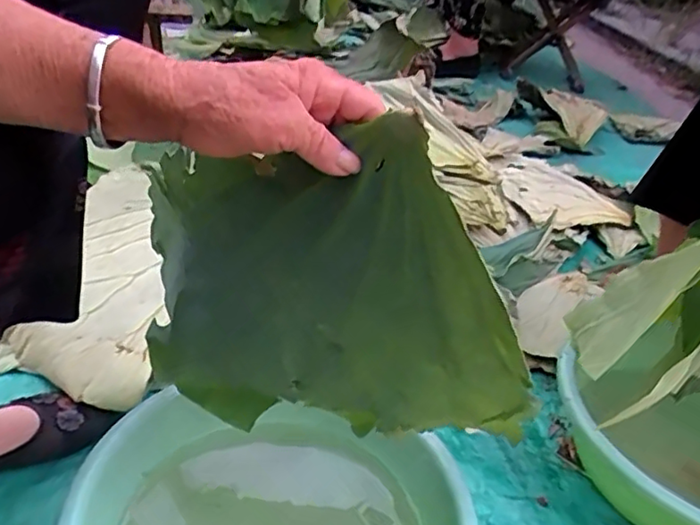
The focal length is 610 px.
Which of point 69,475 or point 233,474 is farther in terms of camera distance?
point 233,474

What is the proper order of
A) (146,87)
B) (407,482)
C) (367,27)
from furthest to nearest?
1. (367,27)
2. (407,482)
3. (146,87)

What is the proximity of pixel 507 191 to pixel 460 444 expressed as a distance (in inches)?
24.64

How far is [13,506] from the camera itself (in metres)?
0.610

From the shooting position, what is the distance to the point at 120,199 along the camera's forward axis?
3.727ft

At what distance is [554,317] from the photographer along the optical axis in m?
1.028

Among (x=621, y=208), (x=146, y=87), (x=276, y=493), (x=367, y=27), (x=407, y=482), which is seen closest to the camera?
(x=146, y=87)

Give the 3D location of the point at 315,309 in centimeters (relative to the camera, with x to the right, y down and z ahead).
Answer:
(-2.5, 3.4, 43.5)

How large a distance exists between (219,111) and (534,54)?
2.459 meters

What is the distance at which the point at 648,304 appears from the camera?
0.448 metres

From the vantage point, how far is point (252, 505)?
2.224 ft

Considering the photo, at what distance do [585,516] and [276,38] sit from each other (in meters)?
1.134

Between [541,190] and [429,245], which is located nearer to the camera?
[429,245]

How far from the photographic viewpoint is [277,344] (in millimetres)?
477

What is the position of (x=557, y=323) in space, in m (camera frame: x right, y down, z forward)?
(0.347, 0.102, 1.018)

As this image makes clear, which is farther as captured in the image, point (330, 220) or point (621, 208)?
point (621, 208)

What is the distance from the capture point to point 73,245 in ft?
1.807

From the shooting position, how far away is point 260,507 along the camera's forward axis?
67.2 cm

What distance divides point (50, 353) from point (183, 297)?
0.933ft

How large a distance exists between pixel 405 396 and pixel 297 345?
9.5 centimetres

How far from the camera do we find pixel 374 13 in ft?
8.517

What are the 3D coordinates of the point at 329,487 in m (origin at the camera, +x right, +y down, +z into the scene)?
(-0.022, 0.241, 0.651)

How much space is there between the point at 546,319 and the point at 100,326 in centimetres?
70.8
